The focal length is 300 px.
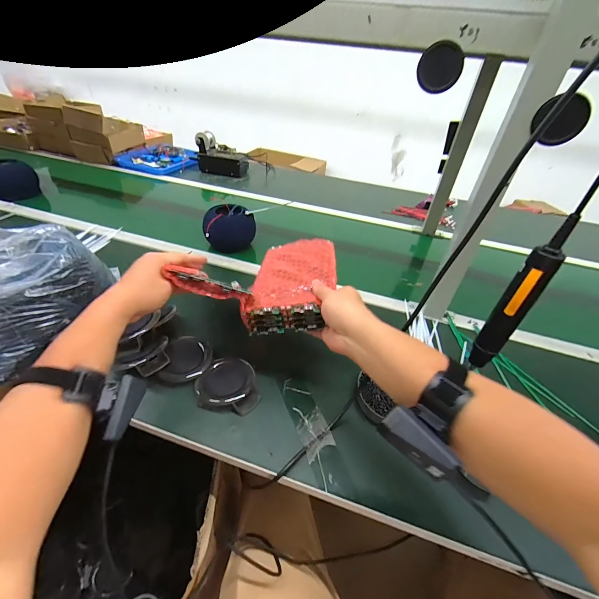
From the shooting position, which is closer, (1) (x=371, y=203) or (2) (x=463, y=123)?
(2) (x=463, y=123)

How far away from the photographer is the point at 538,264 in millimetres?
336

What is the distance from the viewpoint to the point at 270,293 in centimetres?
46.3

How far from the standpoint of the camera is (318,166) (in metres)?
2.46

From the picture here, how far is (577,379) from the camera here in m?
0.56

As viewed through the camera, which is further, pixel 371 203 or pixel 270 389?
pixel 371 203

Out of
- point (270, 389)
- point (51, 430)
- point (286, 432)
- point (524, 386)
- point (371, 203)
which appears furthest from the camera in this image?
point (371, 203)

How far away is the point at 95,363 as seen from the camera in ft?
1.04

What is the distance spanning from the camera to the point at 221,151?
128.9 centimetres

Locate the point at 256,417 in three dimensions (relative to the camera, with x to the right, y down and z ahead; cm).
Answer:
(-6.3, 17.3, 44.8)

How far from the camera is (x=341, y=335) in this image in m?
0.38

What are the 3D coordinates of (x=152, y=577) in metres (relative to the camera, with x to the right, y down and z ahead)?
(-0.341, 0.646, 0.708)

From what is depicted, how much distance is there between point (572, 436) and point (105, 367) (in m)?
0.44

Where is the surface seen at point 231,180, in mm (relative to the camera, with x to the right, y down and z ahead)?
(-286, -498, 1272)

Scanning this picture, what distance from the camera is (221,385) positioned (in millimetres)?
476

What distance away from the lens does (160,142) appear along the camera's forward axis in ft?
4.80

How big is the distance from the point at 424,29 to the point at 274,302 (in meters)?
0.45

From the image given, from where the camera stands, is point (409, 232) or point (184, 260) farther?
point (409, 232)

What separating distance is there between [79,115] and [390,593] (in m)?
1.92

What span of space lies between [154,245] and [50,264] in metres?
0.32

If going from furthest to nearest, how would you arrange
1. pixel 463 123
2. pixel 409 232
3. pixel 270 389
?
pixel 409 232 > pixel 463 123 > pixel 270 389

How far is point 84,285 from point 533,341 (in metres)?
0.85

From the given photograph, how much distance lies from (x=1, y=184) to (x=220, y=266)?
2.562 ft
